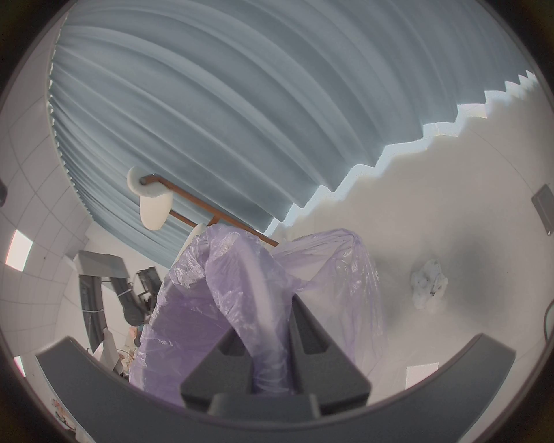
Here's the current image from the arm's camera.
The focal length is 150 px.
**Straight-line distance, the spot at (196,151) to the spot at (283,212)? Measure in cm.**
58.6

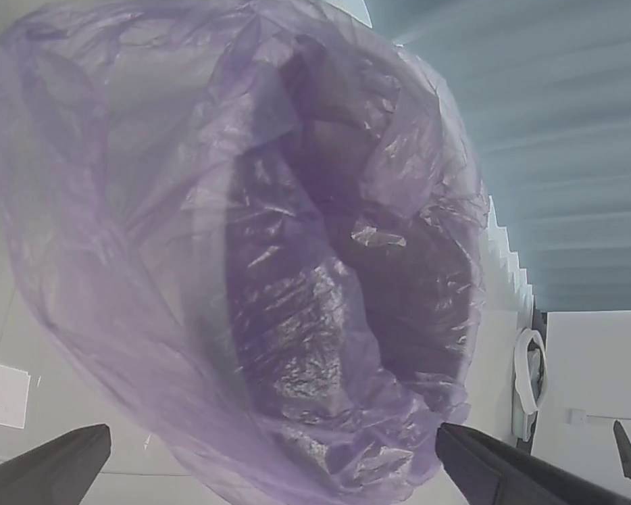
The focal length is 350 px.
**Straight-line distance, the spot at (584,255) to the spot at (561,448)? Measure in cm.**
118.6

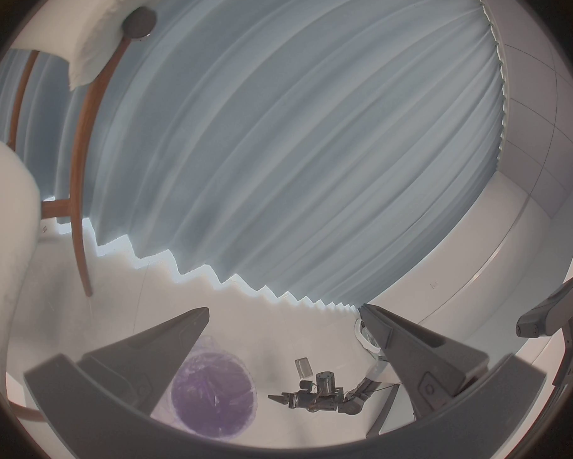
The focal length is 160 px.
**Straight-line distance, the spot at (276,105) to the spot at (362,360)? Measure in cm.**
193.5

